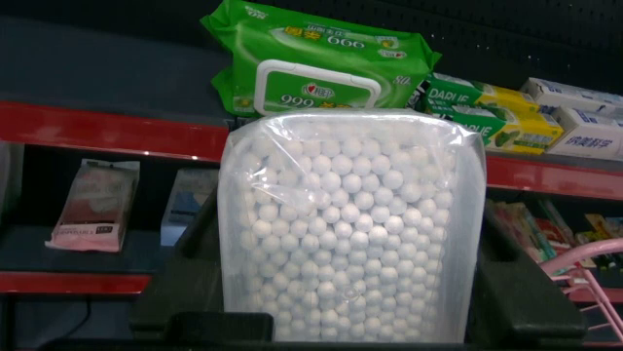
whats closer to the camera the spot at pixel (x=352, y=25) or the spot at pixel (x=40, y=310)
the spot at pixel (x=352, y=25)
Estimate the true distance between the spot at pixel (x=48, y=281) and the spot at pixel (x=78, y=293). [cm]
5.7cm
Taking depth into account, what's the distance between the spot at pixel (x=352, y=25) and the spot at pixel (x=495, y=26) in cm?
42.5cm
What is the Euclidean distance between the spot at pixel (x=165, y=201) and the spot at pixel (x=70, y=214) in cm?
17.1cm
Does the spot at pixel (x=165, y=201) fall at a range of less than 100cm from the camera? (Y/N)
Y
